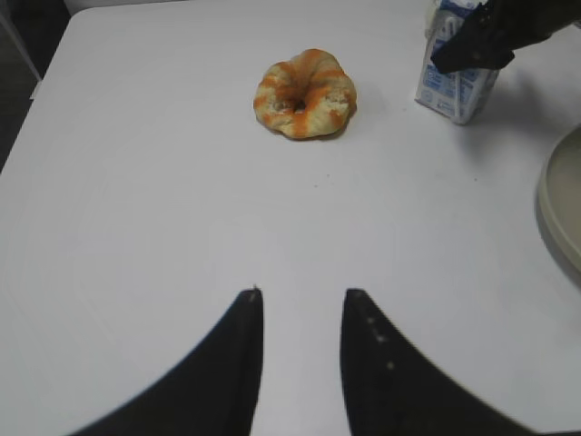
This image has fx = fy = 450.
Looking through the camera, point (199,39) is about 0.542 meters away.
The milk located at (454,86) is farther from the camera than point (108,391) by 0.114 meters.
Along the camera's viewing axis, point (278,164) is 0.417 meters out.
Of point (58,248) and point (173,93), the camera is farther from point (173,93).
The camera depth at point (22,242) is 0.372 meters.
Measured point to point, point (108,391) and the milk located at (454,86) are 0.376 meters apart.
